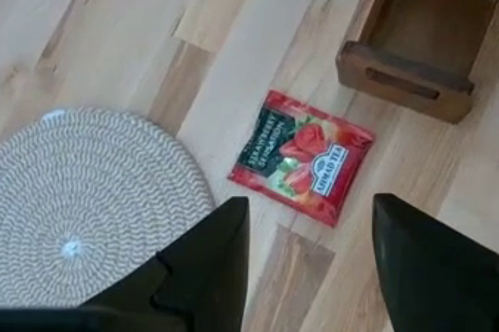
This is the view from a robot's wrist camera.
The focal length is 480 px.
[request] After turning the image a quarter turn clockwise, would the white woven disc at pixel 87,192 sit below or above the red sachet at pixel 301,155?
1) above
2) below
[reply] 1
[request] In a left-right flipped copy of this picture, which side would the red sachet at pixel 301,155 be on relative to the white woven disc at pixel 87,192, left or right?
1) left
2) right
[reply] 1
